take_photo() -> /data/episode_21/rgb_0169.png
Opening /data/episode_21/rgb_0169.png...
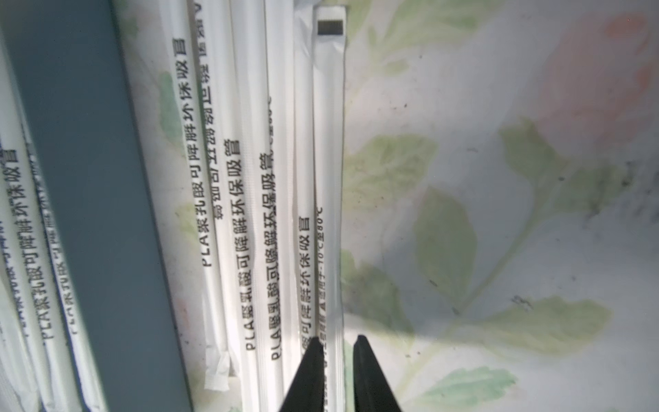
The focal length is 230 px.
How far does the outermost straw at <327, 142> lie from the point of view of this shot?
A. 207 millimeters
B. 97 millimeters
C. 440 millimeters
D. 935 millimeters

B.

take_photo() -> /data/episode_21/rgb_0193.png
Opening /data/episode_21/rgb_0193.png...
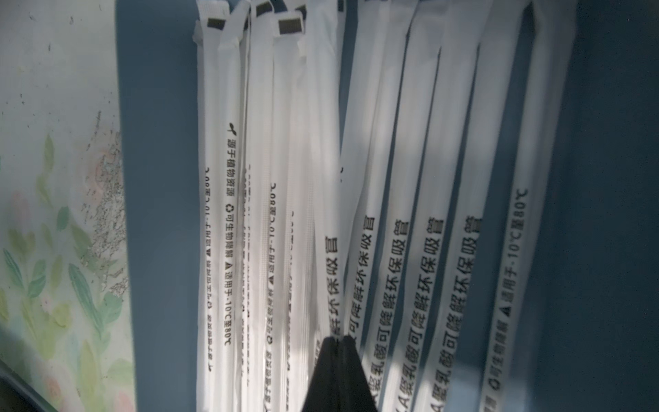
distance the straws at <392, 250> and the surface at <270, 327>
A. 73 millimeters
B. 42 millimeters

A.

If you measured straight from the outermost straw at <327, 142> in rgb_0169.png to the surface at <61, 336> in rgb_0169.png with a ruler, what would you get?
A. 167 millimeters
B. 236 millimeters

A.

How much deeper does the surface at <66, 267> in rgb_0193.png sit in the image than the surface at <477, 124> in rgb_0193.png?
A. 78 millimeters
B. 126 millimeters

B.

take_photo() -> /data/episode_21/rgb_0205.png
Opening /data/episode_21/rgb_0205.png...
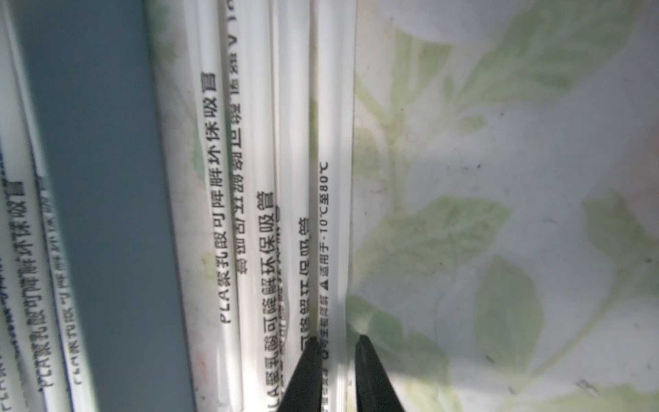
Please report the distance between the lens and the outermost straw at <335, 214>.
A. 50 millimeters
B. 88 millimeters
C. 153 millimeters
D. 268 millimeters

B.

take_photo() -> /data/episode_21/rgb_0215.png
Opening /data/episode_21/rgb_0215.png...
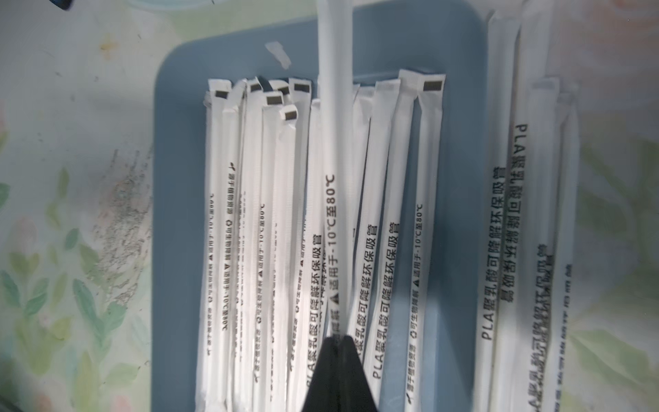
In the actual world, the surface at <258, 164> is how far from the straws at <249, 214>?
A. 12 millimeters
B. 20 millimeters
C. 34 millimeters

C.

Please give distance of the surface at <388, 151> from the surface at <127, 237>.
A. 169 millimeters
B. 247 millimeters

B.

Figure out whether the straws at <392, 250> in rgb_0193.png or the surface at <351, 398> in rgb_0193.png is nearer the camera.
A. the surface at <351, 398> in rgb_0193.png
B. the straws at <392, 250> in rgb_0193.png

A.

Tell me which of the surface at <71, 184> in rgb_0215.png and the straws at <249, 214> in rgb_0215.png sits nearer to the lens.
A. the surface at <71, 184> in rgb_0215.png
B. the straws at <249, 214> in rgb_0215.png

B.

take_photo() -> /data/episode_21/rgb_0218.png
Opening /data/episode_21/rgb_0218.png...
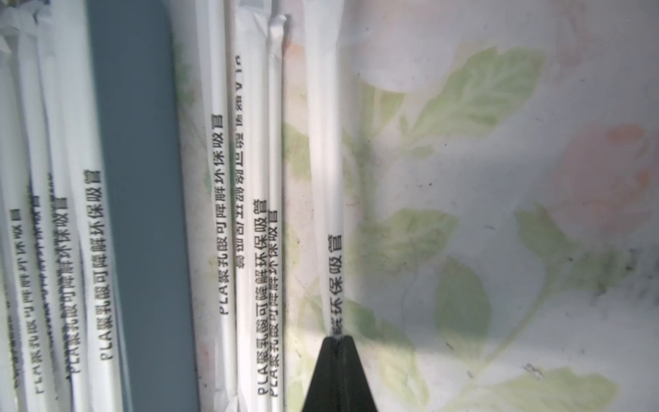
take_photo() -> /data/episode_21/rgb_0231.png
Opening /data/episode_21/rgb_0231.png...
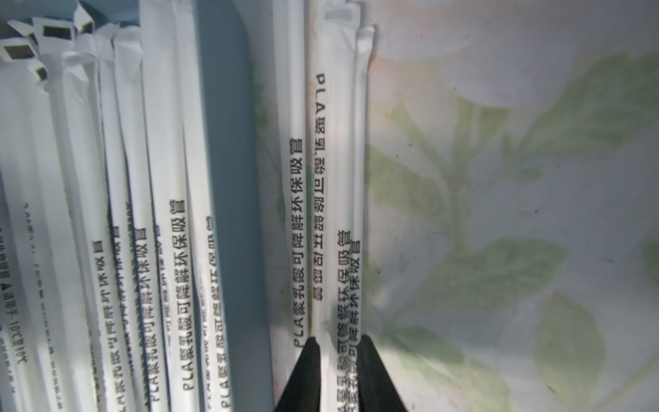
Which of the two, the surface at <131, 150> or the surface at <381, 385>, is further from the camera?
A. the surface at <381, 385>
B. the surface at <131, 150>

B.

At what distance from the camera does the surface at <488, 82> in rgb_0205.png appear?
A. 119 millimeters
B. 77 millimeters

B.

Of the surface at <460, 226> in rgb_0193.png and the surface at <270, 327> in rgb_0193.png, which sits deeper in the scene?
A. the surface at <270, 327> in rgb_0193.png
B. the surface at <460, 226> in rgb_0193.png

A.

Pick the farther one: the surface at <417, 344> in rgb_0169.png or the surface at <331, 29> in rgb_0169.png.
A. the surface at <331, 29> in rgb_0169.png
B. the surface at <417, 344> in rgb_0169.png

B.

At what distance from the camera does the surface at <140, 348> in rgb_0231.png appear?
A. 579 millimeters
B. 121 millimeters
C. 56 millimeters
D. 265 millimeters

B.

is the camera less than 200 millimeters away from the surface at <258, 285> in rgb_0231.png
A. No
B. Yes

B.

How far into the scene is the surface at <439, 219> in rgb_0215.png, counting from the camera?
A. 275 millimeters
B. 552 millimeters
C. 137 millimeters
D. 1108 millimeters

C.

